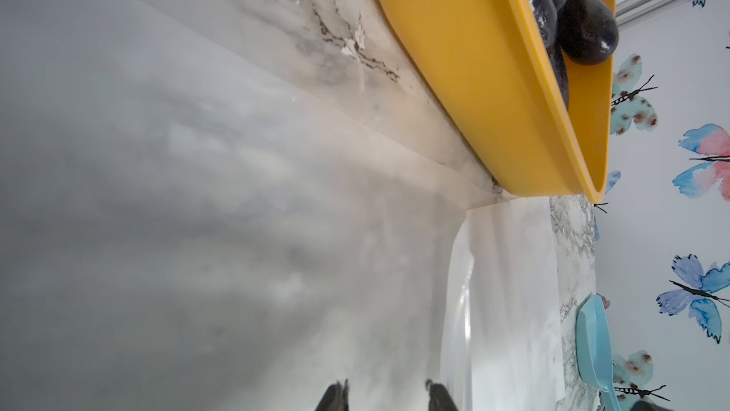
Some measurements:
**Question:** How much lateral travel brings the tool tip in line with the yellow bin located at <463, 26>?
1) left by 3.9 centimetres
2) right by 3.9 centimetres
**Answer:** 2) right by 3.9 centimetres

**Question:** Check the wrist cam and decide if the hand goes up or down to aim at the dark eggplant located at <588, 24>.
1) down
2) up
**Answer:** 2) up

**Question:** you need to point at the yellow bin located at <463, 26> - up or down in your camera picture?
1) up
2) down
**Answer:** 1) up

**Question:** Project the fingertip-to-dark eggplant located at <588, 24> vector onto the approach axis: how long is it?
1) 25.4 centimetres
2) 16.5 centimetres
3) 10.8 centimetres
4) 39.1 centimetres
**Answer:** 1) 25.4 centimetres

**Question:** Is the dark eggplant located at <588, 24> leftwards compared to the claw?
1) No
2) Yes
**Answer:** 1) No

**Question:** how far forward must the claw go to be level with the yellow bin located at <463, 26>
1) 16.9 centimetres
2) 10.0 centimetres
**Answer:** 2) 10.0 centimetres

